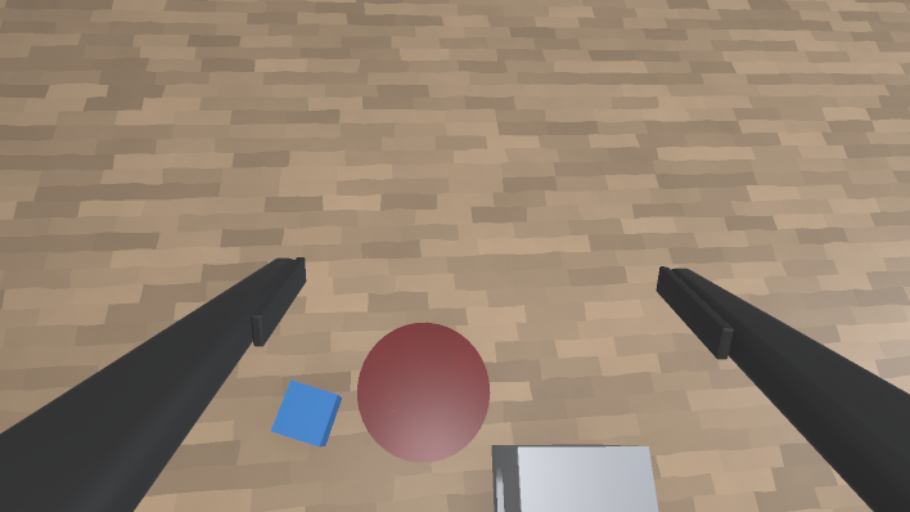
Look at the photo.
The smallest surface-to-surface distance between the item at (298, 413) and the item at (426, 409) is 1.0 centimeters.
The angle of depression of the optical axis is 70 degrees.
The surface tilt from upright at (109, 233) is 90 degrees.
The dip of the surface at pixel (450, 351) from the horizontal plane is 0 degrees.
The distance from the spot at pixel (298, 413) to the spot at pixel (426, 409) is 8.4 centimeters.
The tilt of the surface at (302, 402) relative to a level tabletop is 0 degrees.
